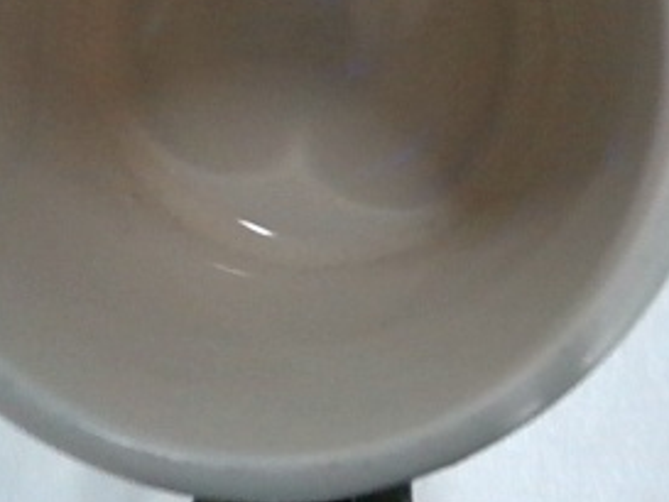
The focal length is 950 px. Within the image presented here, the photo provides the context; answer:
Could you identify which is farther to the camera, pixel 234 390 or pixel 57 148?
pixel 57 148

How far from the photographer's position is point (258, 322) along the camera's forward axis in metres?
0.139

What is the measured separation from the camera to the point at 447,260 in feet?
0.546

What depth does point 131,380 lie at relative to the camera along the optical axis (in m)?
0.110

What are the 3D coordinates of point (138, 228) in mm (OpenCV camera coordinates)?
(-30, -4, 150)

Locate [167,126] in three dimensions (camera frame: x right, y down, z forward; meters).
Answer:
(-0.030, -0.023, 0.170)

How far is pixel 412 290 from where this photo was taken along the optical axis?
15.3 cm

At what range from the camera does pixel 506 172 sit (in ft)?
0.564

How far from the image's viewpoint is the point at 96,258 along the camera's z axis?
13.3 cm

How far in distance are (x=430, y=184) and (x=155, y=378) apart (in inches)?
3.07

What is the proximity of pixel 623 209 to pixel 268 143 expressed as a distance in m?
0.064

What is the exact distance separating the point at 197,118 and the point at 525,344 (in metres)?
0.082

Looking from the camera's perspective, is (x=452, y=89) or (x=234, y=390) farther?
(x=452, y=89)

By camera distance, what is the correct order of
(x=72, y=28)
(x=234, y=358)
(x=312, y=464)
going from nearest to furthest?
(x=312, y=464) < (x=234, y=358) < (x=72, y=28)

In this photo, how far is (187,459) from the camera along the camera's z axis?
99 millimetres

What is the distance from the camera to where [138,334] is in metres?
0.121

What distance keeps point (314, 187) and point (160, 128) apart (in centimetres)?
3.0

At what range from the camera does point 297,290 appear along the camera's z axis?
15.7cm

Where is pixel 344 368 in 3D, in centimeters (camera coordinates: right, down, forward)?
(0.1, 1.4, 12.3)

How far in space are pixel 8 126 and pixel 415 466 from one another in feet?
0.240

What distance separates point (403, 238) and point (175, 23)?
0.057 m

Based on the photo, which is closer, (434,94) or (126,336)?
(126,336)

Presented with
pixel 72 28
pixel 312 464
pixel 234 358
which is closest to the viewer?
pixel 312 464
